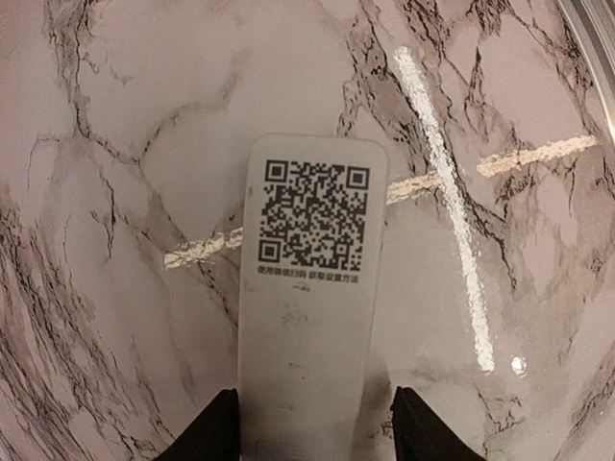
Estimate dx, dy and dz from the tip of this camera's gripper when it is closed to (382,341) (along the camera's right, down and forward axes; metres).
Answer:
(0.022, -0.019, 0.008)

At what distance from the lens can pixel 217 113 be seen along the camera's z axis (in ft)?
0.321

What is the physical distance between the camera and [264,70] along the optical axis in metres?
0.096

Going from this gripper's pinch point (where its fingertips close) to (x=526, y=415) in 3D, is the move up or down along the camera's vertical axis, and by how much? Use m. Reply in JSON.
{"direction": "down", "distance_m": 0.020}

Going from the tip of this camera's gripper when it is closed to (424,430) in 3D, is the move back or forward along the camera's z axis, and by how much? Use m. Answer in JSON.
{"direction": "back", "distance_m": 0.028}

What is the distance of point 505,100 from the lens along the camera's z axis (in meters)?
0.091

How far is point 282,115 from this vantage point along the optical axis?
0.097 meters

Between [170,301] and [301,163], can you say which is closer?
[301,163]

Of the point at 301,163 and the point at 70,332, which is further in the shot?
the point at 70,332

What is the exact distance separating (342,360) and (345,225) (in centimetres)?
3.5

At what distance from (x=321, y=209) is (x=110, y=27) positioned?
4.76 inches

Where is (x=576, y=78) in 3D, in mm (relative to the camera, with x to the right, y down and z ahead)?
(102, -62, 87)

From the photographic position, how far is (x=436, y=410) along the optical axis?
10.2cm

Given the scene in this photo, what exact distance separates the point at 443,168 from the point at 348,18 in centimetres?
6.0

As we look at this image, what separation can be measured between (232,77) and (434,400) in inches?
5.20

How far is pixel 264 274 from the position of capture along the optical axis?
7.9 cm

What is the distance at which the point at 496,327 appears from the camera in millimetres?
98

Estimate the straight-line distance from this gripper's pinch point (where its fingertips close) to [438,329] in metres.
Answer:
0.046

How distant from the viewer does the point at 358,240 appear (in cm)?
7.7

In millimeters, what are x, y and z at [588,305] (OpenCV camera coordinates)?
(108, 27, 94)

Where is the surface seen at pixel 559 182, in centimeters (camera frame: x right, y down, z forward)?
(8.8, -1.9, 9.2)

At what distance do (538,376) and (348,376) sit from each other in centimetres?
8.3

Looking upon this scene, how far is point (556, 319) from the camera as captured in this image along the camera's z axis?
0.314ft

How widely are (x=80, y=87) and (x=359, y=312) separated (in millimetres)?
137
